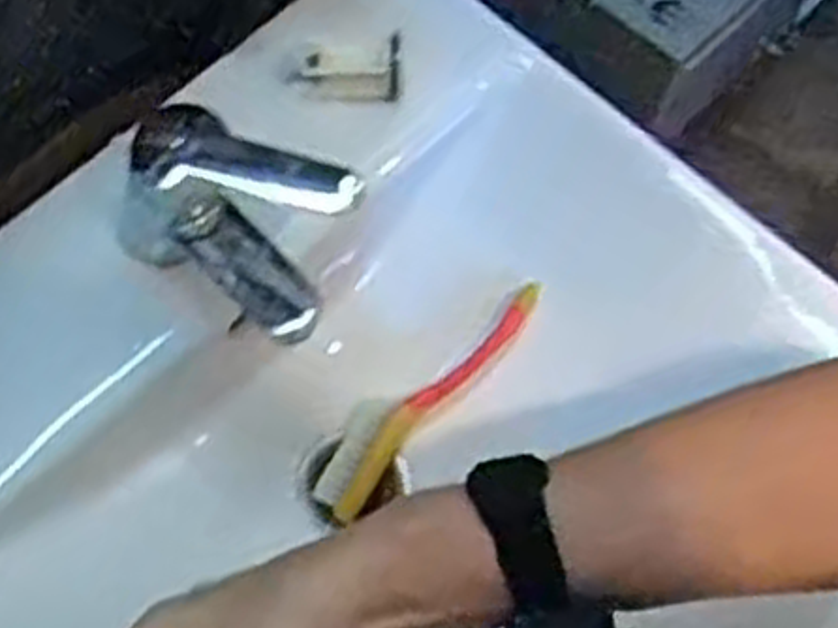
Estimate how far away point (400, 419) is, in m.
0.721
